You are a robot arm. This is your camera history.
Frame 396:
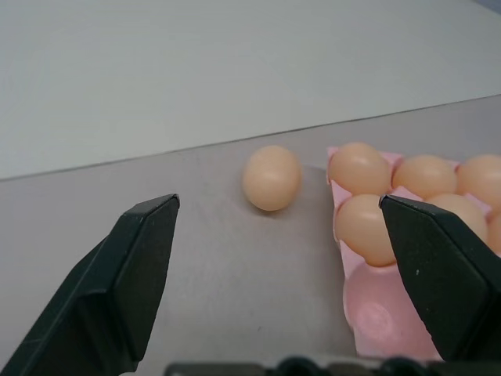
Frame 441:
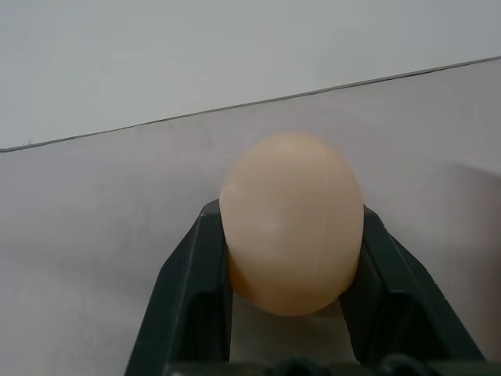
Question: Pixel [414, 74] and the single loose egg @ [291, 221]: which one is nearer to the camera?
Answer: the single loose egg @ [291, 221]

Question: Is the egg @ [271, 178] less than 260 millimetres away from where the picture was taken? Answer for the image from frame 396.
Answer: yes

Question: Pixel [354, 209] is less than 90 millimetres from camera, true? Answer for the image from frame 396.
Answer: no

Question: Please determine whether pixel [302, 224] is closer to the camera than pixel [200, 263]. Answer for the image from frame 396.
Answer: no

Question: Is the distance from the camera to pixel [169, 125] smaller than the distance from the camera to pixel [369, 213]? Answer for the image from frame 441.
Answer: no

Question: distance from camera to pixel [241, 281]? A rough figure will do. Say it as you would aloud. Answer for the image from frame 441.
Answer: sixty-nine millimetres

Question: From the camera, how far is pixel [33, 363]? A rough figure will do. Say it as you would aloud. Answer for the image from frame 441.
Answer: eighty-three millimetres

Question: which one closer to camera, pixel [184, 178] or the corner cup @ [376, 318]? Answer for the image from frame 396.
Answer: the corner cup @ [376, 318]

